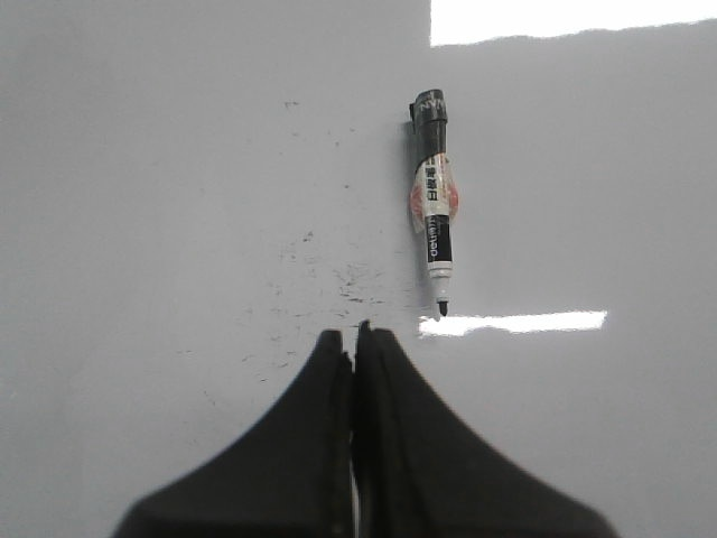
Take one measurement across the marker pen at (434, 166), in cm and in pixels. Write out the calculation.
Actual span ~ 12.5 cm
Edges: (434, 89), (434, 295)
Span in pixels = 295 - 89 = 206 px
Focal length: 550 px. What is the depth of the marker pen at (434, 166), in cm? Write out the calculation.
Depth = focal length * actual span / span in pixels = 550 * 12.5 / 206 = 33.4 cm
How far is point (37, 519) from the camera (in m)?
0.318
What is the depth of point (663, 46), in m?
0.359
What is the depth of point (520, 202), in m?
0.346
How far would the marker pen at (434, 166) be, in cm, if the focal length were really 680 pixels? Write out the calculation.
Depth = focal length * actual span / span in pixels = 680 * 12.5 / 206 = 41.3 cm
